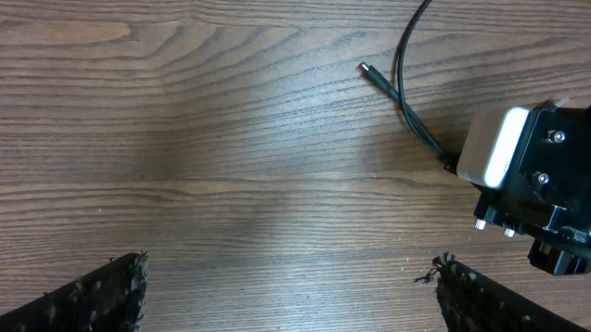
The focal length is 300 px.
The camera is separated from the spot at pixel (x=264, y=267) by 26.8cm.
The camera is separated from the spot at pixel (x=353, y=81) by 25.6cm.
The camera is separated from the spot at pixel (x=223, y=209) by 25.7cm.
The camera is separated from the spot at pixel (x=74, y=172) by 23.9cm.
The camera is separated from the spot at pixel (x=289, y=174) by 26.0cm.
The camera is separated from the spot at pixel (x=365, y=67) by 25.4cm.
